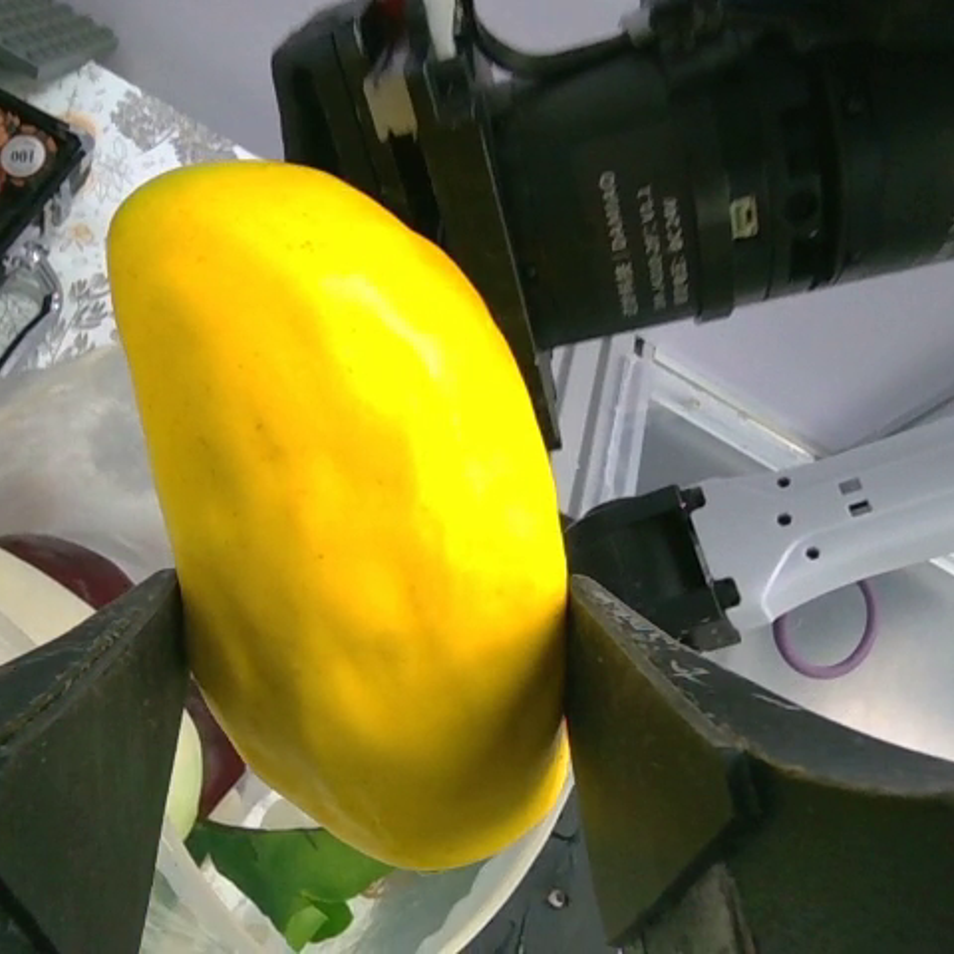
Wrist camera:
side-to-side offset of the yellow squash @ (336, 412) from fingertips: left 0.4 centimetres
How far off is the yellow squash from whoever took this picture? 11.3 centimetres
